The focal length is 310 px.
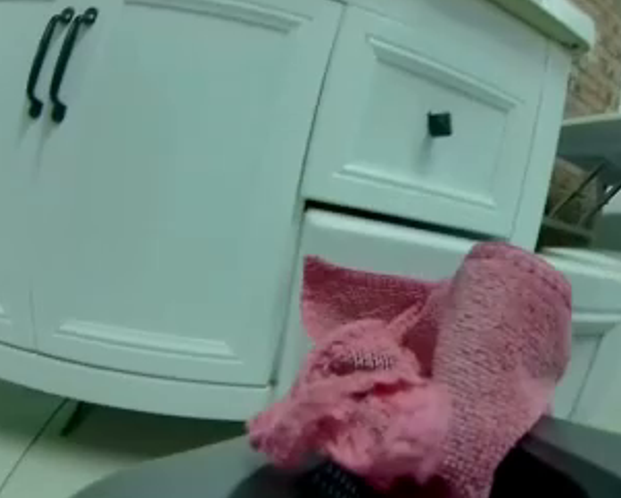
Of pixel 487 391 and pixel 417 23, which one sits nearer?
pixel 487 391

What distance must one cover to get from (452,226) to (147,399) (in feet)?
1.39

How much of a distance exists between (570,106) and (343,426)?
1314 millimetres

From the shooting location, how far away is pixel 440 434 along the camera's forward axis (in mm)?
57

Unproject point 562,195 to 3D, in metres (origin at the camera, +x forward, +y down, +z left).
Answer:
(0.864, -0.200, -0.886)

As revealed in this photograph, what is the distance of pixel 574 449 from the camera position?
4.9 centimetres

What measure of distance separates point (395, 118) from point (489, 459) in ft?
1.14

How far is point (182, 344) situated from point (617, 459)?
1.242 feet

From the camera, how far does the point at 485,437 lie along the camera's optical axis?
0.177 ft

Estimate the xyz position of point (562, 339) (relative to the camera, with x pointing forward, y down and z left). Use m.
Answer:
(0.064, 0.026, -0.066)

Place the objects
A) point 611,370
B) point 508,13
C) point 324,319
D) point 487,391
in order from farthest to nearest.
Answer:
1. point 508,13
2. point 611,370
3. point 324,319
4. point 487,391

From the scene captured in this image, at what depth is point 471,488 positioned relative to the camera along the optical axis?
5.1 cm

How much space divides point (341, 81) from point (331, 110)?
3.5 cm

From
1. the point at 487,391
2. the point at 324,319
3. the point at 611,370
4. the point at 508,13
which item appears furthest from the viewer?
the point at 508,13

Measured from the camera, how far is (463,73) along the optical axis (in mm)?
320

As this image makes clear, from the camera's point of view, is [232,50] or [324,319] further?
[232,50]

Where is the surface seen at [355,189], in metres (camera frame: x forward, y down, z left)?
(0.340, -0.066, -0.048)

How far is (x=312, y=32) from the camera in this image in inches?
12.07

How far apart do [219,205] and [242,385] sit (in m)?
0.20

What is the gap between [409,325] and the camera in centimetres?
8.8

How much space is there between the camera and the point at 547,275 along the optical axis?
0.215 ft

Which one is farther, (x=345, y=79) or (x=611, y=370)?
(x=345, y=79)

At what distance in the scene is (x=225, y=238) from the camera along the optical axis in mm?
341
